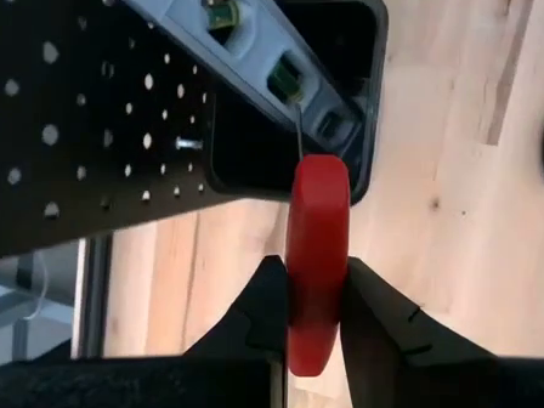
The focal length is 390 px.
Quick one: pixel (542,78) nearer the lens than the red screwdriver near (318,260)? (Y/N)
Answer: N.
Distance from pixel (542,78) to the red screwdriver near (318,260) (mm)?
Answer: Around 330 mm.
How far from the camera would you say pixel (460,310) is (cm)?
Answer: Around 34.8 cm.
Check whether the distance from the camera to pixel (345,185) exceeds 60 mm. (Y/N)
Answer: Y.
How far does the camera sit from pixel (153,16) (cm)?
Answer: Around 14.1 cm.
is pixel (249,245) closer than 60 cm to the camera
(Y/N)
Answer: Y.
